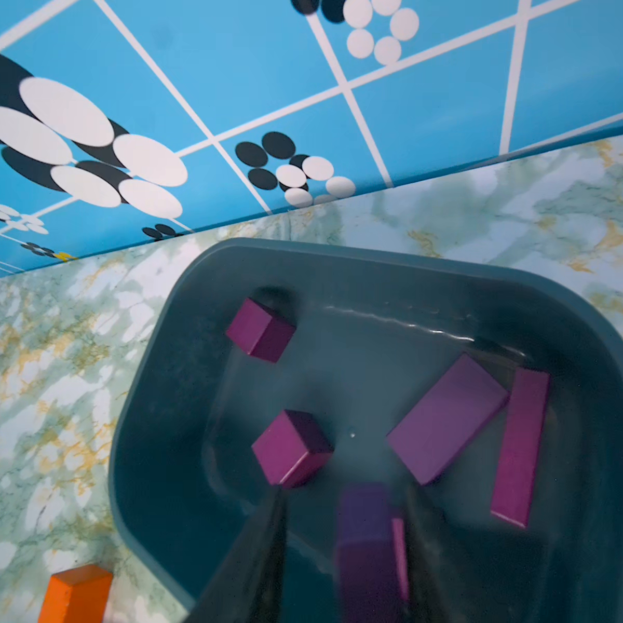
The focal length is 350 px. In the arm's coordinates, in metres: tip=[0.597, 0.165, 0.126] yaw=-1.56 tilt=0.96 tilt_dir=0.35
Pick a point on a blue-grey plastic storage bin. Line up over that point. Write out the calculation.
Blue-grey plastic storage bin: pixel (162, 377)
Going straight down, the gripper lands at: (420, 489)
Gap right in the picture ≈ -0.148 m
Gap up in the picture ≈ 0.057 m
Picture right, in the arm's axes = (cos(yaw), sin(yaw)) = (cos(-1.56), sin(-1.56)) = (0.011, -1.000)
Picture up, in the arm's axes = (-sin(yaw), cos(yaw)) = (1.000, 0.011)
Move = gap right * picture right + gap up * picture up = -0.148 * (0.011, -1.000) + 0.057 * (1.000, 0.011) = (0.055, 0.149) m
New position = tip + move = (0.597, 0.165) + (0.055, 0.149) = (0.652, 0.314) m
Distance to move = sqrt(0.055^2 + 0.149^2) = 0.159 m
Already lined up (within 0.02 m)? 0.159 >= 0.02, so no
